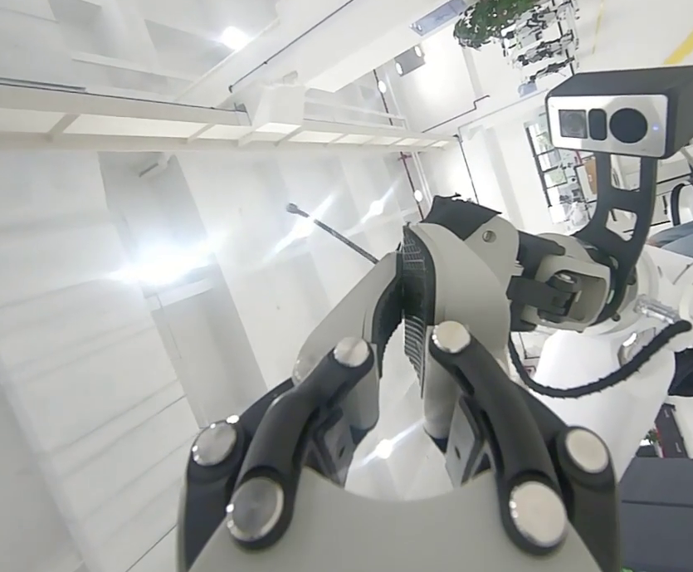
Relative to the camera, the point at column 673, row 18 sits at a depth of 2.1 metres.
The distance from the point at column 30, row 236 to the point at column 673, row 18 is 5.6 metres.
In the real scene, the point at column 422, row 271 and the point at column 530, row 301 are separated by 0.1 metres, point to point.
The point at column 530, row 301 has a depth from the camera of 0.2 metres.
Between the point at column 422, row 271 and the point at column 164, row 2, the one more in the foreground is the point at column 422, row 271.
In this image, the depth of the point at column 313, row 173 is roughly 5.8 metres.
